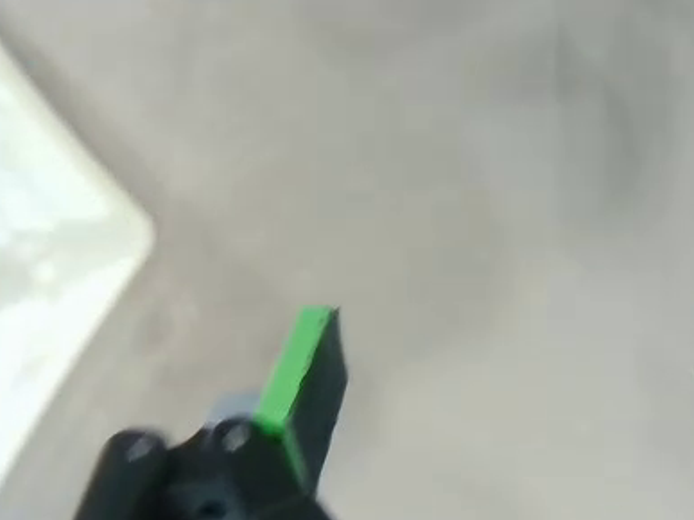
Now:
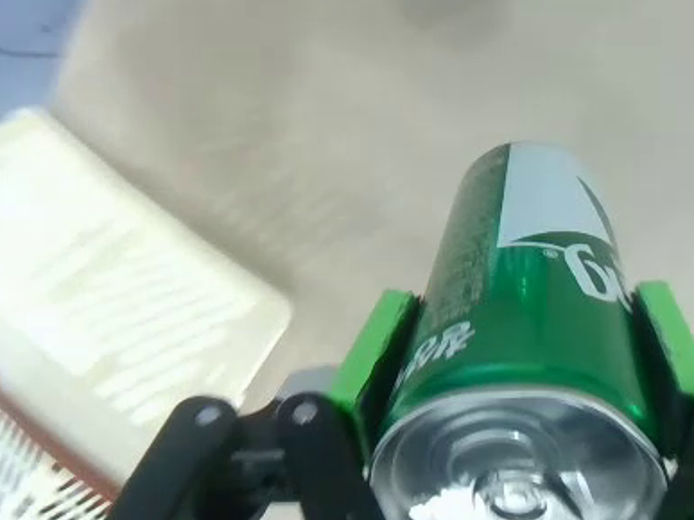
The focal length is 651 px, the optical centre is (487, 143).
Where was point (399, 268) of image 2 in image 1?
[297, 196]
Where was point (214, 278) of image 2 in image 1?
[75, 178]
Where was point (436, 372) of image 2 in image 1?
on the gripper
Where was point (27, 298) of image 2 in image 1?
out of view
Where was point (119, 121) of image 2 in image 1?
out of view
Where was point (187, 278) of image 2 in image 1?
[43, 165]
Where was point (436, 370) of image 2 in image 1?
on the gripper
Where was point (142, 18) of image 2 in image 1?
out of view
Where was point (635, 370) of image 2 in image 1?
on the gripper
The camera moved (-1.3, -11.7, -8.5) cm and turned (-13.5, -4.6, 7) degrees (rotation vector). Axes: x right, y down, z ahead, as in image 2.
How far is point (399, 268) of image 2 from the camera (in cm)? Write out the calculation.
Same point in image 1: (297, 196)
Lens distortion: small
Without the rotation = (297, 196) rotated by (13.5, 4.6, -7) degrees = (350, 62)
Shift in y = 62 - 268 = -206 px
Pixels from centre = 62 - 143 = -81 px
Depth = (focal length * move down - pixels from centre * move ahead) / shift = (651 * (-11.7) - (-81) * (-8.5)) / (-206) = (-7616.7 - 688.5) / (-206) = -8305.2 / (-206) = 40.3 cm
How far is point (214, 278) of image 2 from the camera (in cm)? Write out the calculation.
Same point in image 1: (75, 178)
Lens distortion: too large to triangulate
Estimated depth ~ 39.3 cm
